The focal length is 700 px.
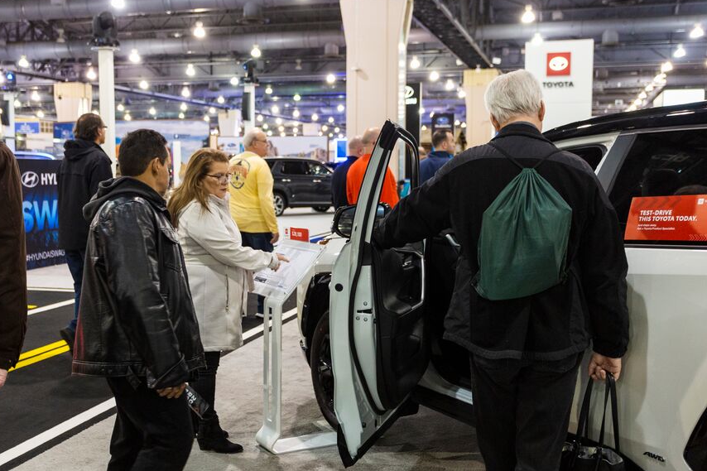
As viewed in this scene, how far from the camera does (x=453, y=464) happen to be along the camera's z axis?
3.57 metres

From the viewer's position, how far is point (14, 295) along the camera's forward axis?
6.62ft

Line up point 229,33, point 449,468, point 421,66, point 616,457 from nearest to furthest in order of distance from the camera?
point 616,457, point 449,468, point 229,33, point 421,66

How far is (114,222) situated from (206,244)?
1.16m

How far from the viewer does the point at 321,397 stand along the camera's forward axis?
12.7ft

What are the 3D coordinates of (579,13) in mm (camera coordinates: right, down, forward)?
(6938, -6810, 21891)

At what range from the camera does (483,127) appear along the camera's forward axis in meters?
22.5

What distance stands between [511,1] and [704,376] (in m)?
20.8

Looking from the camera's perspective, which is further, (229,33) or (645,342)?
(229,33)

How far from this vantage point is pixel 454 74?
104 feet

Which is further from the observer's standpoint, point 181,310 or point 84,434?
point 84,434

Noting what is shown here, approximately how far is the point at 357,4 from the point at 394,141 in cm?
947

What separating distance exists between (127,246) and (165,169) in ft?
1.43

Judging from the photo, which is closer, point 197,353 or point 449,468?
point 197,353

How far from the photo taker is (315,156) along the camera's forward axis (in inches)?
1083

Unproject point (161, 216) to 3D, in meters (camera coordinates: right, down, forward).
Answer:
(-0.67, -0.07, 2.39)

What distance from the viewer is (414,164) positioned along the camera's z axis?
12.1 ft

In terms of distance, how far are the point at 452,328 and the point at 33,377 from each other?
3.70m

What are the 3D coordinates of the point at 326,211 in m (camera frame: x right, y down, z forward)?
(-0.84, -0.74, 21.58)

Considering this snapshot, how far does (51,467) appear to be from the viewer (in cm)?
340

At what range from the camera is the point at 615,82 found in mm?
29820

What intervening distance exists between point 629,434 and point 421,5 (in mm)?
14287

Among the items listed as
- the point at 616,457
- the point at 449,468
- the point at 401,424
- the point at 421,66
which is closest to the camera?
the point at 616,457
